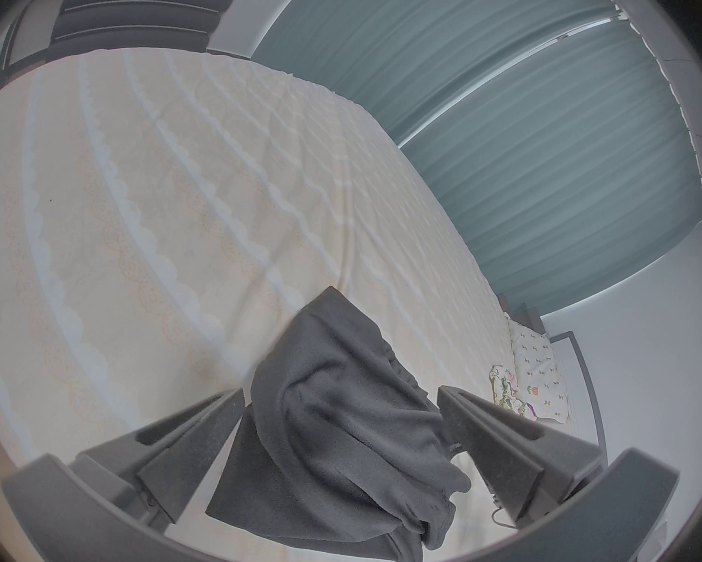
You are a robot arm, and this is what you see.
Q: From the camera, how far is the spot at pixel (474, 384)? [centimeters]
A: The z-distance from the camera to the spot at pixel (474, 384) is 43.2 centimeters.
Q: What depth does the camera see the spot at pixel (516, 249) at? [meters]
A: The depth of the spot at pixel (516, 249) is 1.334 meters.
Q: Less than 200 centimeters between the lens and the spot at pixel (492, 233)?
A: Yep.
